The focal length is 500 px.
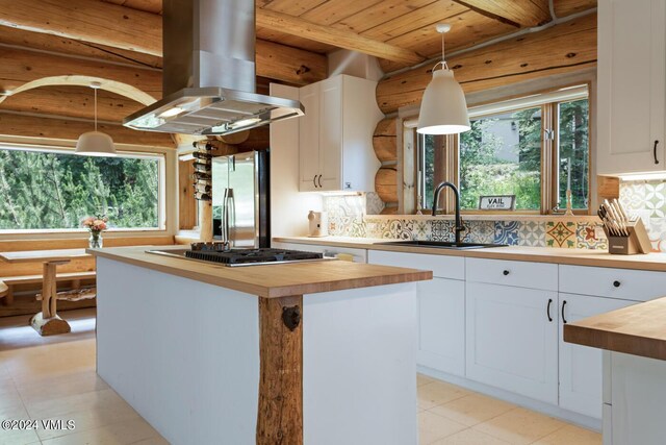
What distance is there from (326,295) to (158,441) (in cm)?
135

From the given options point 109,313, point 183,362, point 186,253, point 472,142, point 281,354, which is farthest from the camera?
point 472,142

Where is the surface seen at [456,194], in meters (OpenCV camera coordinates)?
(0.91, -0.21, 3.73)

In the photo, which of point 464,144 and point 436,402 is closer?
point 436,402

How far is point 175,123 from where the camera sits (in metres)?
3.18

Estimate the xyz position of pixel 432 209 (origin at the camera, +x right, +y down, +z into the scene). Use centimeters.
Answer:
(81, -10, 410)

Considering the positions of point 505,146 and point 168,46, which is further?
point 505,146

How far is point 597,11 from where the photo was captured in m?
2.82

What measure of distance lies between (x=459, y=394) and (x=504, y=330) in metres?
0.52

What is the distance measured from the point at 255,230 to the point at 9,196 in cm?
317

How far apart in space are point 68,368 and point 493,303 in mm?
3075

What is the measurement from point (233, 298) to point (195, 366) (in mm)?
527

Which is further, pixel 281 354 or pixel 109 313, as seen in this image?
pixel 109 313

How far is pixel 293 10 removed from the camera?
3.66m

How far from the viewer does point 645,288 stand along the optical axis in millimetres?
2371

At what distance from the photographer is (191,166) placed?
6.88 metres

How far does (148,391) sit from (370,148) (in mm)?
2905

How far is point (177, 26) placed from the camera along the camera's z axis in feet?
9.78

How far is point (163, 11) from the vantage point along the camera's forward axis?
10.3 ft

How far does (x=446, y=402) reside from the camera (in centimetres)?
302

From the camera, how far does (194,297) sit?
7.65 feet

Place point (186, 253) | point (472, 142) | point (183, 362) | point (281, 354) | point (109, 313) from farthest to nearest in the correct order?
point (472, 142), point (109, 313), point (186, 253), point (183, 362), point (281, 354)

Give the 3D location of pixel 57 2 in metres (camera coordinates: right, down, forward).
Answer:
(-2.00, -1.59, 3.66)
